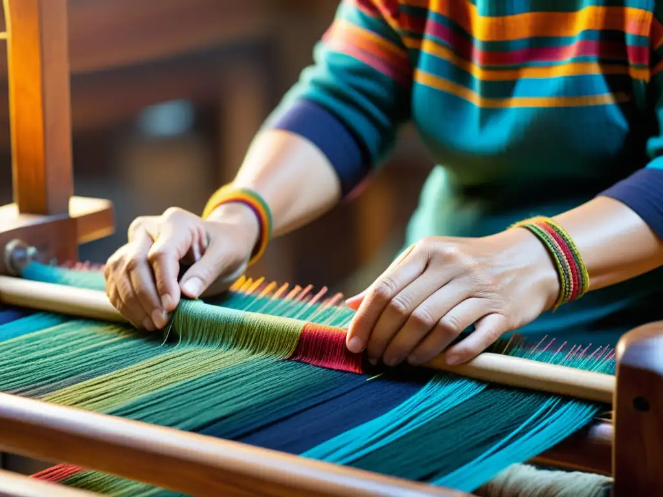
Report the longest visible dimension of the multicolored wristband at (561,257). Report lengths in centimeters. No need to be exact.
6 centimeters, roughly.
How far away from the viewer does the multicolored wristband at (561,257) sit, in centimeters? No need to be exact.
About 88 centimeters.
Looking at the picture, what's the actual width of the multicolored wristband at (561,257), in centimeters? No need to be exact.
Approximately 2 centimeters.
